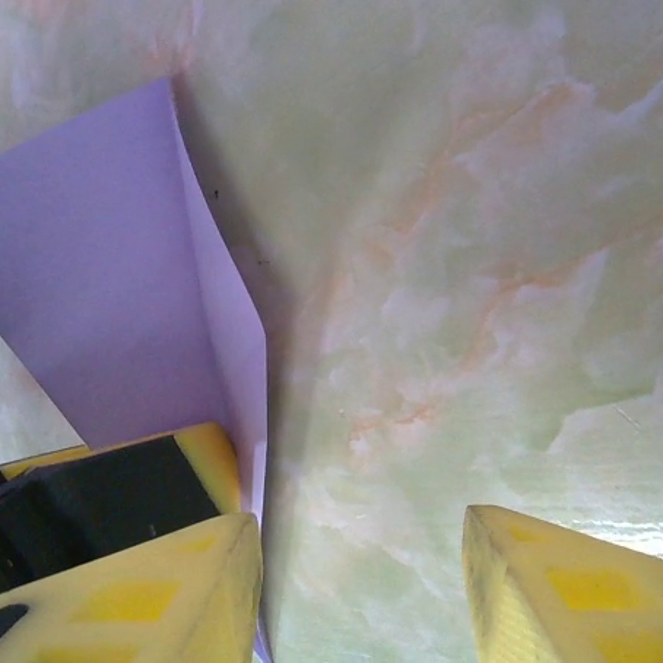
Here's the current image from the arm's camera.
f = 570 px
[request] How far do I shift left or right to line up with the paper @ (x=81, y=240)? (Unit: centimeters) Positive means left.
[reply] 9.2
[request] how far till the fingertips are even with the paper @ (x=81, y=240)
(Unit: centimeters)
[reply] 11.3
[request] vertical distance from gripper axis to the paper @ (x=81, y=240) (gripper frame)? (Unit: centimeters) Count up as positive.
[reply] 1.5
